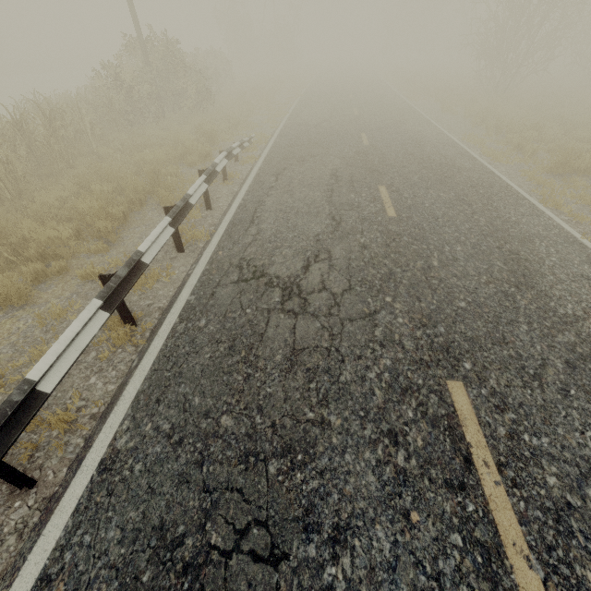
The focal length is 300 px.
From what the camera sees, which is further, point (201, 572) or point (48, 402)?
point (48, 402)

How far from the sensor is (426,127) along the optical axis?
43.0 ft

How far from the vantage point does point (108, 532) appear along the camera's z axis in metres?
2.38

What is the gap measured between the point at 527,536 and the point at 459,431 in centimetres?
82

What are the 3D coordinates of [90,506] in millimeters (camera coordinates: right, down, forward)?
(-1752, 1807, 2531)

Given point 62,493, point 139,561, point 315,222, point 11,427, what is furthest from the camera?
point 315,222

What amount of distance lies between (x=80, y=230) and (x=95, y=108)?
9751mm

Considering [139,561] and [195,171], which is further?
[195,171]

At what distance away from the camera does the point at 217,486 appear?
2586 mm

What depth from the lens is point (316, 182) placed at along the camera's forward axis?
8.04m

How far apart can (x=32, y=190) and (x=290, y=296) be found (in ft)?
28.0

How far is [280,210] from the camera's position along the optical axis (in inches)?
269

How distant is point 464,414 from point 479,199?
19.9 ft

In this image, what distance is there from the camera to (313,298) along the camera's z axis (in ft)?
14.4

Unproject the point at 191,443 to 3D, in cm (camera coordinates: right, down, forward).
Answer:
(-101, 144, 288)

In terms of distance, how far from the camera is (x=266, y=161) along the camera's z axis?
32.2 ft

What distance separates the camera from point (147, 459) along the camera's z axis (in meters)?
2.79

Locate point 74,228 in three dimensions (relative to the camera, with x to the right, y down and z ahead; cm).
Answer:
(-467, -141, 623)

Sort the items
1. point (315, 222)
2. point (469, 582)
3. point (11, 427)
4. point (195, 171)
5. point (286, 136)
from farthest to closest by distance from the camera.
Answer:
point (286, 136), point (195, 171), point (315, 222), point (11, 427), point (469, 582)

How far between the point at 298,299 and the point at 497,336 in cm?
265

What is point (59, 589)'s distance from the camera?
2.14m

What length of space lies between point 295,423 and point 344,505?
81 cm
